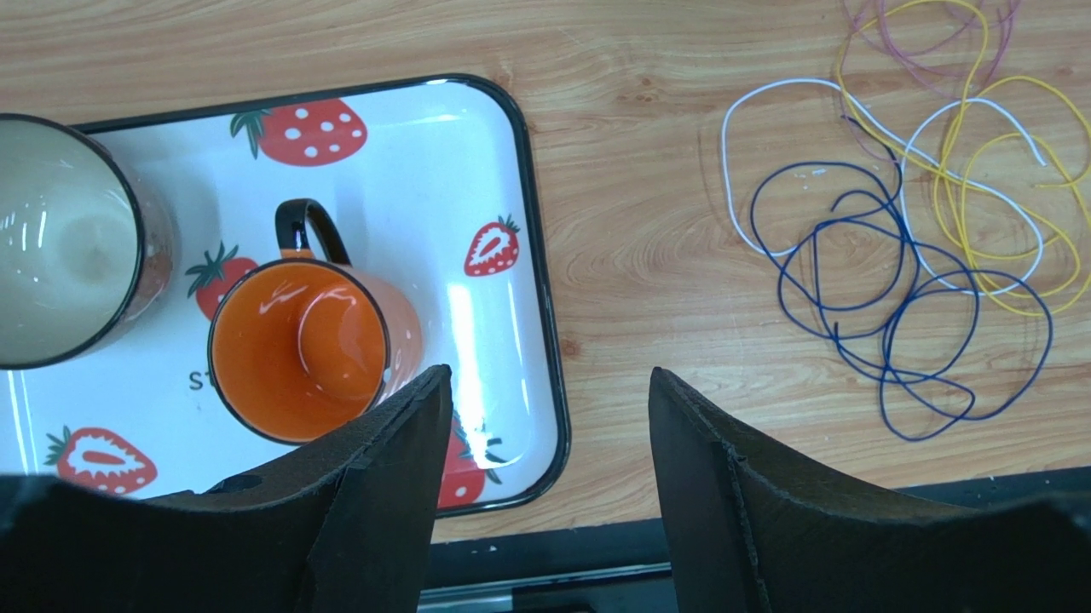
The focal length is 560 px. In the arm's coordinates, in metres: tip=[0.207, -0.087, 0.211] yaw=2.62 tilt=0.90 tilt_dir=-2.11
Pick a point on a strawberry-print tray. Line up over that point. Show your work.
Strawberry-print tray: at (423, 153)
Going straight down, the gripper lands at: (545, 350)
Error right in the picture ≈ -0.078 m
Error up in the picture ≈ 0.121 m
Picture right, in the arm's axes = (cos(yaw), sin(yaw)) = (cos(2.62), sin(2.62)) = (-0.867, 0.498)
Picture up, in the arm's axes = (-sin(yaw), cos(yaw)) = (-0.498, -0.867)
Move = error right × picture right + error up × picture up = -0.078 × (-0.867, 0.498) + 0.121 × (-0.498, -0.867) = (0.007, -0.144) m
Target = tip + move = (0.207, -0.087) + (0.007, -0.144) = (0.214, -0.231) m
Length of the move = √(0.007² + (-0.144)²) = 0.144 m
Lined up before moving (within 0.02 m)? 0.144 ≥ 0.02, so no
